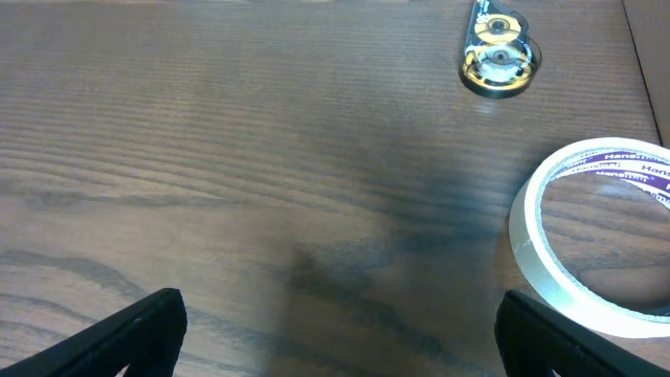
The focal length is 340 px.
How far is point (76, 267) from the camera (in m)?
0.20
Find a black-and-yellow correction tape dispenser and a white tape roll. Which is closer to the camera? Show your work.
Black-and-yellow correction tape dispenser: pixel (504, 56), depth ~ 21.2 cm
White tape roll: pixel (631, 160), depth ~ 16.8 cm
Comparison: 16.8 < 21.2
Closer: white tape roll
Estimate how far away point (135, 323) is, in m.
0.08
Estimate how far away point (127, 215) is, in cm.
21.2
